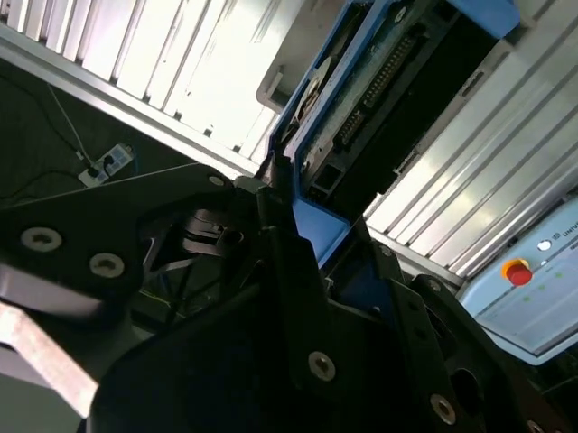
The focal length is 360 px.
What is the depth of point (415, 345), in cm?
8.1
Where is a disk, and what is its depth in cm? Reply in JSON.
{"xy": [388, 81], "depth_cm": 10.3}
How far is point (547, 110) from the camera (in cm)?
41.8
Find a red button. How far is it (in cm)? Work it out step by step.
Pixel: (517, 271)
Opposite edges: (509, 259), (522, 285)
Apparent size = sqrt((522 - 509)^2 + (285 - 259)^2) = 29 px
Physical size: about 3.8 cm
Depth = focal length * physical size / apparent size = 360 * 3.8 / 29 = 47.2 cm
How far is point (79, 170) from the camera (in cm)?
134.5
